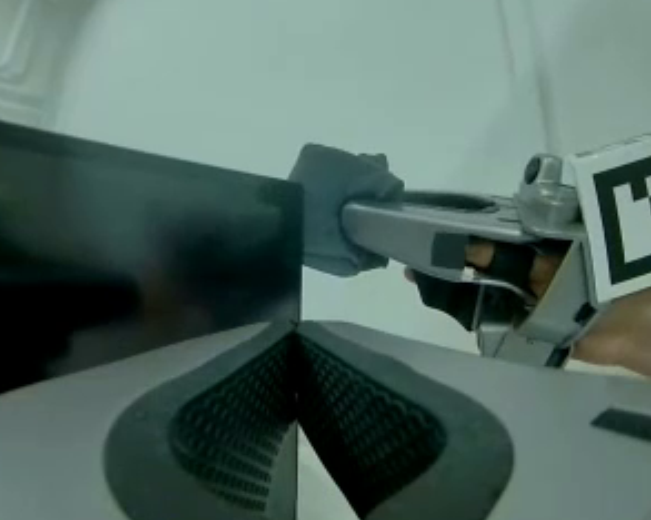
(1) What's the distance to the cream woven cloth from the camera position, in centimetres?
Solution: not in view
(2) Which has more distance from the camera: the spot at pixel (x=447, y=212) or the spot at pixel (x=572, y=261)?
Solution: the spot at pixel (x=447, y=212)
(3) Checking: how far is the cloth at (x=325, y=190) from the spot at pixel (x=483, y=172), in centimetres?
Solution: 24.3 centimetres
